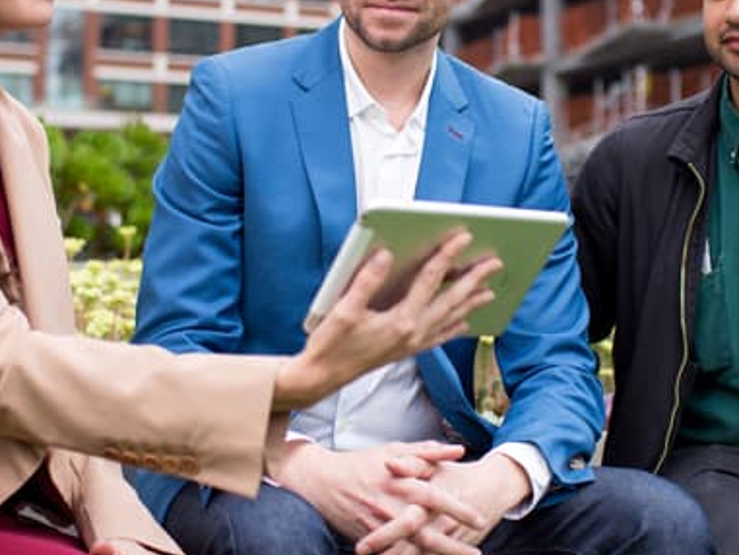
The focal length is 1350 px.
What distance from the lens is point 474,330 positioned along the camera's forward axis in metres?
2.10

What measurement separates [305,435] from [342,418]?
0.08 metres

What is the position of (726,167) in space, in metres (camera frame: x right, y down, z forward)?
(0.85, -0.26, 3.18)

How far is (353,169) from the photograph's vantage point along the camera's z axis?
9.15ft

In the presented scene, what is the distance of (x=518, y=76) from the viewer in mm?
37792

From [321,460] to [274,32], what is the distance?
5034cm

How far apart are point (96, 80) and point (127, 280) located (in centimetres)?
4669

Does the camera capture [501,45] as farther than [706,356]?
Yes

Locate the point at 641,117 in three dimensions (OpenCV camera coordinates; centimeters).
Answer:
(68, -40, 337)

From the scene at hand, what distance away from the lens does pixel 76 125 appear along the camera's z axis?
48133 millimetres

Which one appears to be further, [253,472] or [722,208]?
[722,208]

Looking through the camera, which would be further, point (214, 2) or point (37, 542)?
point (214, 2)

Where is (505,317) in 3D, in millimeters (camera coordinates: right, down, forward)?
(210, 61, 2086)

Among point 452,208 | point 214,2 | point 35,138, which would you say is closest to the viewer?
point 452,208

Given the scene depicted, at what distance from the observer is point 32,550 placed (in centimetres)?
188

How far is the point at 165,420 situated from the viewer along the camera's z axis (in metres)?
1.85

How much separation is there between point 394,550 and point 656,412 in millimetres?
970

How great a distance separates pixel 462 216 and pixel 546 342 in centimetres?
105

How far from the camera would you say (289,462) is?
2.49m

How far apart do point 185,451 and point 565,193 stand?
1.45m

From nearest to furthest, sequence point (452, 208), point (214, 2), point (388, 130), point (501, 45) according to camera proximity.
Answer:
point (452, 208)
point (388, 130)
point (501, 45)
point (214, 2)

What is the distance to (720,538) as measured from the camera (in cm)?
267

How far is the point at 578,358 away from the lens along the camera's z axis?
282cm
